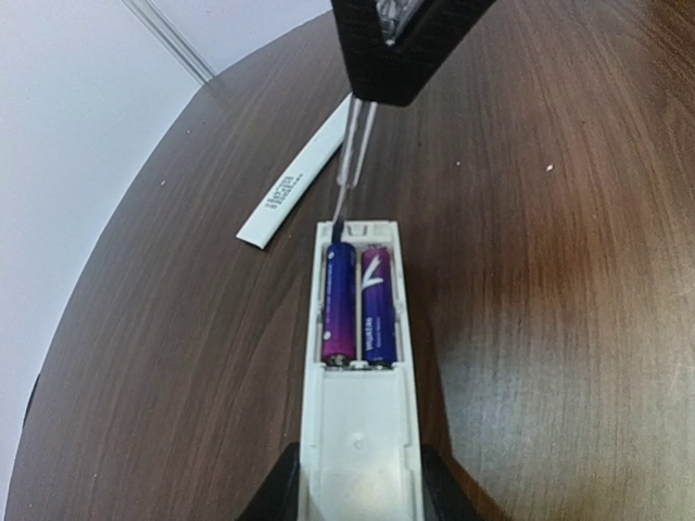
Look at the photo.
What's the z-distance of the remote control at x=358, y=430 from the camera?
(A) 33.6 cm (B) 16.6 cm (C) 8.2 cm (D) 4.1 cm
(C) 8.2 cm

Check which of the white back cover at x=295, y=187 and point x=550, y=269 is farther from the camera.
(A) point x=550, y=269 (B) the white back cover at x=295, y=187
(B) the white back cover at x=295, y=187

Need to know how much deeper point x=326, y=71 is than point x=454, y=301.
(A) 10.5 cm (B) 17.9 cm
(B) 17.9 cm

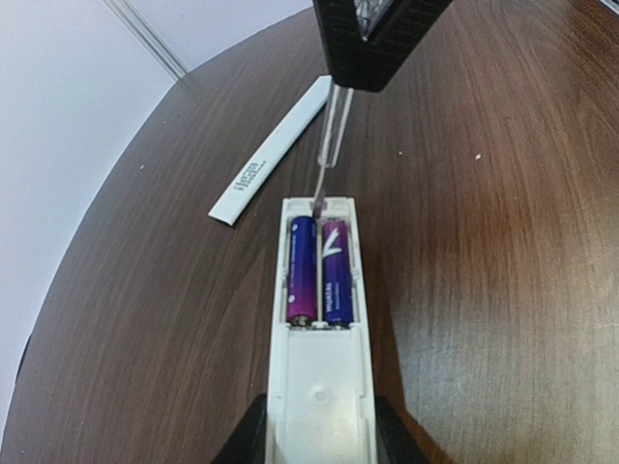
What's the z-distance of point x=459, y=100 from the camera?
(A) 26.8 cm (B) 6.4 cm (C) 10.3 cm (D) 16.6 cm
(D) 16.6 cm

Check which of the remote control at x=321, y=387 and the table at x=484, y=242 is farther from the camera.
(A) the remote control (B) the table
(B) the table

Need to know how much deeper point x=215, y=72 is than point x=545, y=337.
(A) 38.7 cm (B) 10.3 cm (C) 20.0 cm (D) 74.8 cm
(A) 38.7 cm

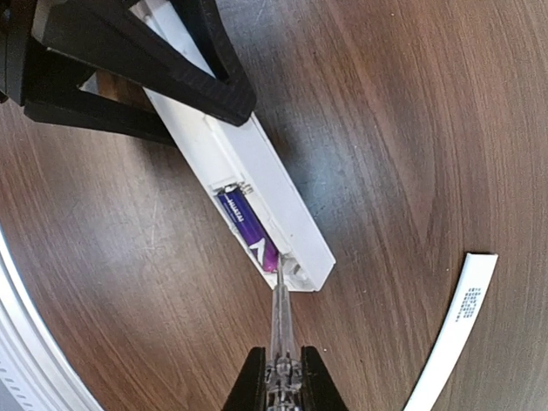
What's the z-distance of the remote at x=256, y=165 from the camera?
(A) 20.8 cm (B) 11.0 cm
(B) 11.0 cm

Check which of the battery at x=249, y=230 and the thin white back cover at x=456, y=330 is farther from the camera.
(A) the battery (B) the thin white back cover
(B) the thin white back cover

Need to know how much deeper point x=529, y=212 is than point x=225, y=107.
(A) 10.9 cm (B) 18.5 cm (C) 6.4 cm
(C) 6.4 cm

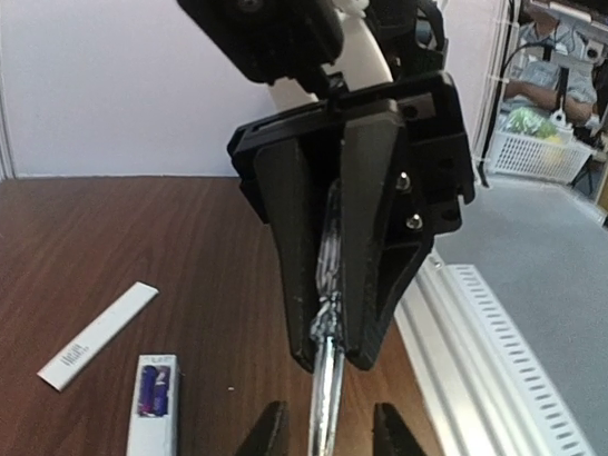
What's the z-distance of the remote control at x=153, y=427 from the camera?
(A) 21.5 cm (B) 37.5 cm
(A) 21.5 cm

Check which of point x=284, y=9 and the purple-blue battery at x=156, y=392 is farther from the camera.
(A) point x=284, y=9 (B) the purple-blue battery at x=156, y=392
(B) the purple-blue battery at x=156, y=392

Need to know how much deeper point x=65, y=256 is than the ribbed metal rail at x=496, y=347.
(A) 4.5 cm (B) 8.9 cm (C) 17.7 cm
(B) 8.9 cm

